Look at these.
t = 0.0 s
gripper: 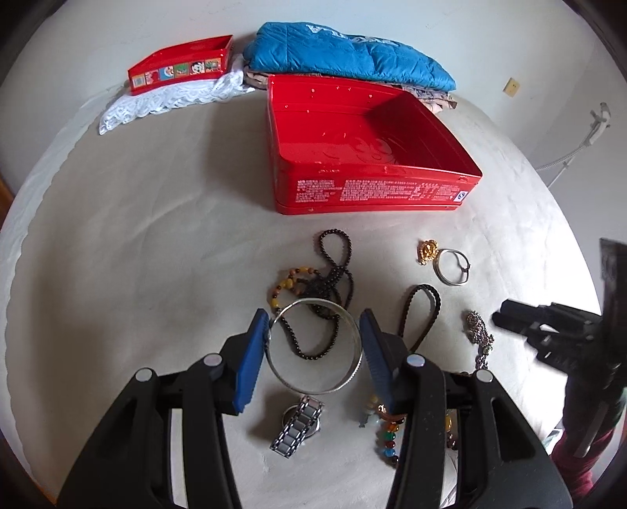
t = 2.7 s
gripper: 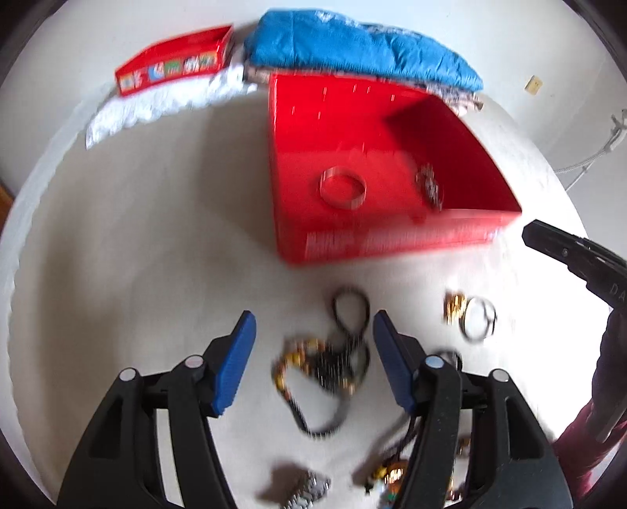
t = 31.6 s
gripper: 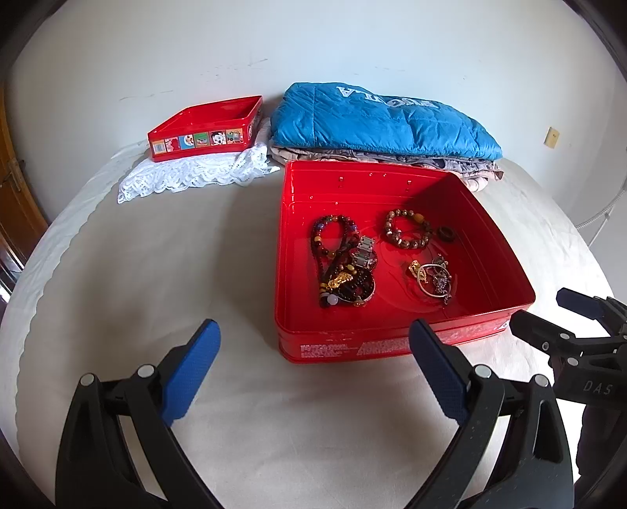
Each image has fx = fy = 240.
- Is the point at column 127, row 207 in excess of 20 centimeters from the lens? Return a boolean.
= true
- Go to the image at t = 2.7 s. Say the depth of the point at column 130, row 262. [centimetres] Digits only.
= 17.8
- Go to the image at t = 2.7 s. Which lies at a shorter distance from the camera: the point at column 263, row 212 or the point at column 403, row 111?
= point at column 263, row 212
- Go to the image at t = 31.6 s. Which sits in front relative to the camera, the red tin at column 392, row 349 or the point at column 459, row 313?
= red tin at column 392, row 349
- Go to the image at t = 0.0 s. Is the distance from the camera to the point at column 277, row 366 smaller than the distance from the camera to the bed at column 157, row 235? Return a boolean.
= true
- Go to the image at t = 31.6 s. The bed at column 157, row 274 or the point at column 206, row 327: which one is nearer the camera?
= point at column 206, row 327
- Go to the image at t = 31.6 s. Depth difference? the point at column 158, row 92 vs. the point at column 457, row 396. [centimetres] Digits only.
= 40.2
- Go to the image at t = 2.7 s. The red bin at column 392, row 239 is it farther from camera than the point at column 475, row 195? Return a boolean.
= false
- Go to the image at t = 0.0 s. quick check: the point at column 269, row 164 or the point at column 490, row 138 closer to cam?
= point at column 269, row 164
